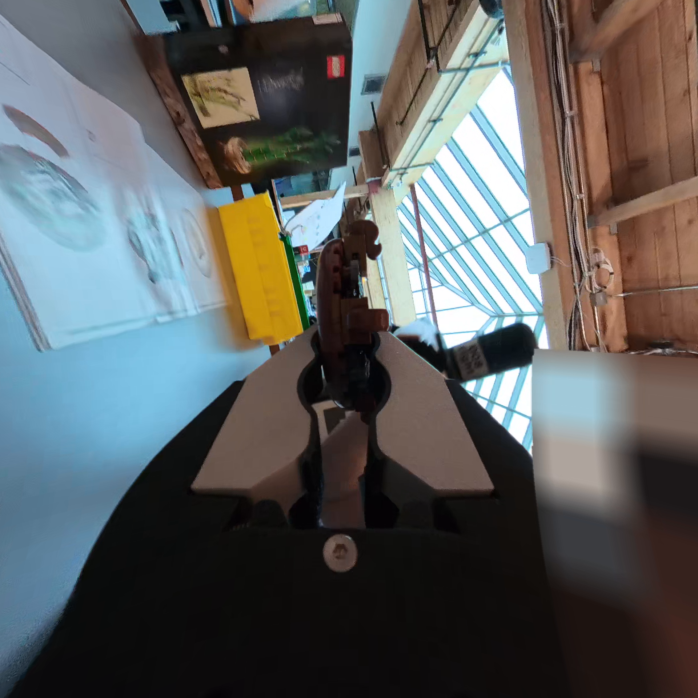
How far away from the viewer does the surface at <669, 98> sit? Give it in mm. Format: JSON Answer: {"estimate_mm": 1950}
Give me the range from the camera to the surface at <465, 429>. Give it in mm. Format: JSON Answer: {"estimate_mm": 77}
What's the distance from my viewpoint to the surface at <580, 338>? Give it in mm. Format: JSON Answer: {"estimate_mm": 2479}
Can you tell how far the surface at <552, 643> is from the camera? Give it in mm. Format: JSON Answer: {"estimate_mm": 41}
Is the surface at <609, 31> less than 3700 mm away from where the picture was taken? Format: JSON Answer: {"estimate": true}
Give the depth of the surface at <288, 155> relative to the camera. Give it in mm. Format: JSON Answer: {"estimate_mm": 512}
